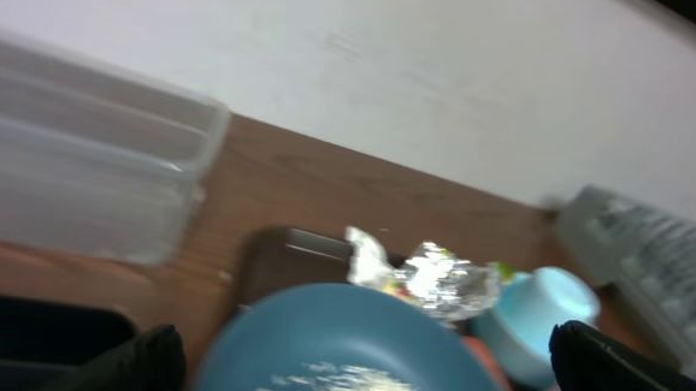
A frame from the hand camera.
Q: how much do we shift the wrist sideways to center the fingers on the wide blue bowl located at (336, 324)
Report lengths in m.
A: Roughly 0.022 metres to the left.
